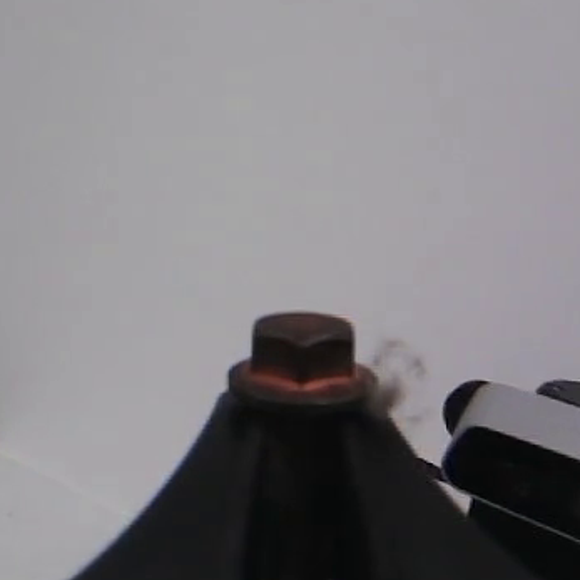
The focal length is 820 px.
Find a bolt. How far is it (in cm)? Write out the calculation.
Position in the image: (301, 358)
Opposite edges: (251, 347), (355, 347)
Size in the image = 355 - 251 = 104 px
Physical size ≈ 1.4 cm
Distance from the camera = focal length × physical size / size in the image = 820 × 1.4 / 104 = 11.0 cm
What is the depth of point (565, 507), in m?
0.205
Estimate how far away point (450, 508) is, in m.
0.085
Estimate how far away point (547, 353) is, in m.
0.642
